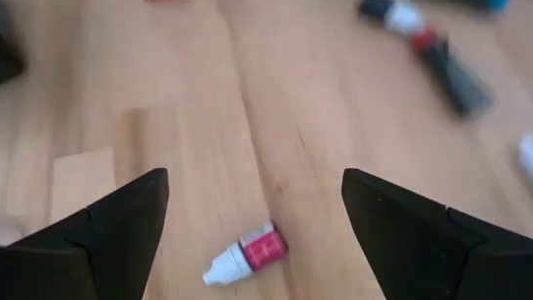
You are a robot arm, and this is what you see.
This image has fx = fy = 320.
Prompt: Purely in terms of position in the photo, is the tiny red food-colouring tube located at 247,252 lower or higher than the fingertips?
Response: Lower

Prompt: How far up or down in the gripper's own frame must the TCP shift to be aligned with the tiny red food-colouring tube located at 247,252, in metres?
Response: 0.063 m down

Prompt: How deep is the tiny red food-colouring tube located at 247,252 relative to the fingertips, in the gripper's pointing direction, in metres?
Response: 0.040 m

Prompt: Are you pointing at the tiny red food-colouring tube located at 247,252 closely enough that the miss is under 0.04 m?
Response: Nope

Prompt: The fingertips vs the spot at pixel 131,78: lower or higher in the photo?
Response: Lower

